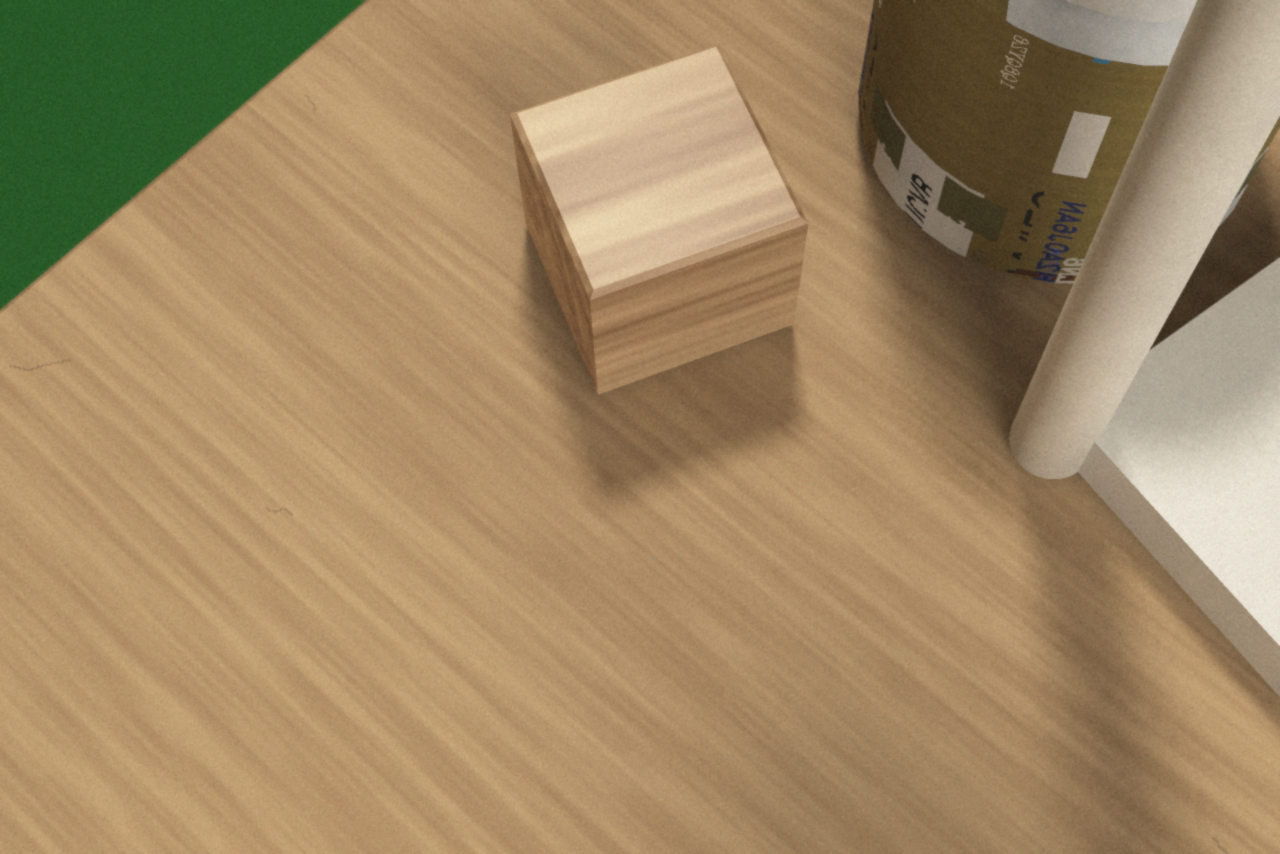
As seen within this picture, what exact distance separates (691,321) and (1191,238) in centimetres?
10.6

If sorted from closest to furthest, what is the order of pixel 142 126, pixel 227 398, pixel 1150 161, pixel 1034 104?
pixel 1150 161
pixel 1034 104
pixel 227 398
pixel 142 126

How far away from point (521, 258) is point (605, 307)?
5.1cm

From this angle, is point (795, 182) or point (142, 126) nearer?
point (795, 182)

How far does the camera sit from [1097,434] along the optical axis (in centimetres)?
32.7

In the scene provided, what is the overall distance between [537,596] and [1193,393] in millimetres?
129

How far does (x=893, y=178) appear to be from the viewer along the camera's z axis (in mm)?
358

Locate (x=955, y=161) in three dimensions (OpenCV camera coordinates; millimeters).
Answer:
(59, -49, 333)

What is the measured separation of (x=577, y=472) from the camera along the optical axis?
1.135ft

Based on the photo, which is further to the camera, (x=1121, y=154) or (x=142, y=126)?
(x=142, y=126)

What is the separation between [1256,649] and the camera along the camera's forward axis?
0.322 m

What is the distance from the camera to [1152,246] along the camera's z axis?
262 millimetres

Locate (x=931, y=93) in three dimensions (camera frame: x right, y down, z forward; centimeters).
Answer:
(5.3, -6.0, 32.4)

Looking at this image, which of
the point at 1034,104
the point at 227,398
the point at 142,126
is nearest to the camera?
the point at 1034,104

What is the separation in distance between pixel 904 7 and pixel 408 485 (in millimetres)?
129

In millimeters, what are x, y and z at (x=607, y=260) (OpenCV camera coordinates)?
(-6, -30, 317)

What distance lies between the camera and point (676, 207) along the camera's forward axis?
0.321m

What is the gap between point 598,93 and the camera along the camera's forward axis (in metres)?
0.331

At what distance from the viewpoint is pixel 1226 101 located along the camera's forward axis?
0.228m

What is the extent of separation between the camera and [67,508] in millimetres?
344

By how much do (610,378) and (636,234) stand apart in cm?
3.8

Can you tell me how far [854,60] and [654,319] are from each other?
3.54 inches
